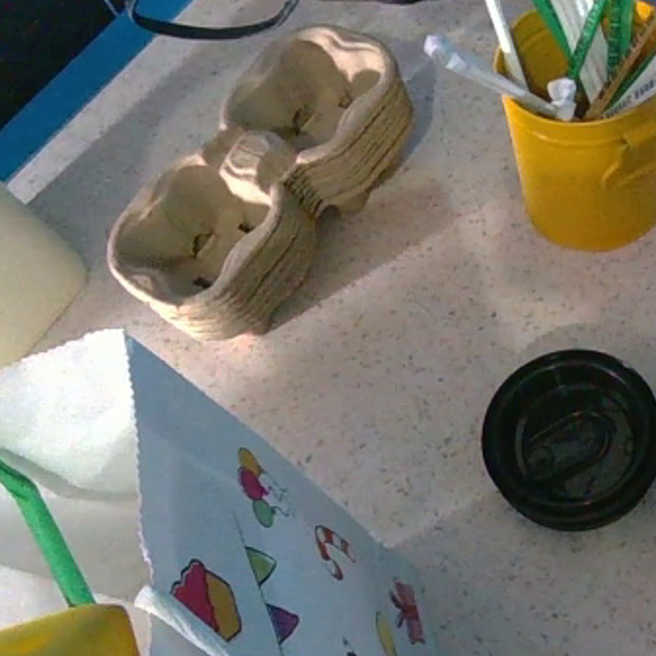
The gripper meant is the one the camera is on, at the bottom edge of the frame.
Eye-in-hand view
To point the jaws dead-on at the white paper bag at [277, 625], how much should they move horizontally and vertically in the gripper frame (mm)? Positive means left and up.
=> 44, -75
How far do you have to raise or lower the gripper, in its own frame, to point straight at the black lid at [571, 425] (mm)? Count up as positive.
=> -134
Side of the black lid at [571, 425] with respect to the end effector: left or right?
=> right
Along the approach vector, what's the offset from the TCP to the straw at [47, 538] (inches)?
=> 4
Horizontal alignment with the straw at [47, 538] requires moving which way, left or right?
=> left
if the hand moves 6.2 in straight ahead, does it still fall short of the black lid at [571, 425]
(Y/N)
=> Y
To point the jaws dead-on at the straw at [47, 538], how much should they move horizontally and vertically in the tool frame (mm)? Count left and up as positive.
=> 112, -66
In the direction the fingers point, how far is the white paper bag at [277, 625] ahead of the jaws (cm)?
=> 8
